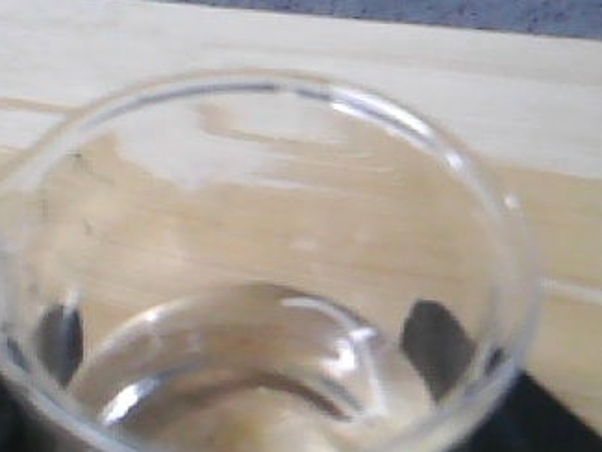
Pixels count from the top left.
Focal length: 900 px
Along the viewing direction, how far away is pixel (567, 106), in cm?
Approx. 18.7 centimeters.
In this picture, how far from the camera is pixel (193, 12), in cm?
Approx. 22.5 centimeters.
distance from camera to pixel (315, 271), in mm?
Approx. 175 millimeters.
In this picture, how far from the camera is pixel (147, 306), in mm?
Approx. 168 millimeters.
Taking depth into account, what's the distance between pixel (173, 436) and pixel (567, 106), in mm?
Approx. 103 millimeters.
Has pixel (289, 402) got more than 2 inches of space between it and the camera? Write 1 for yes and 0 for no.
1
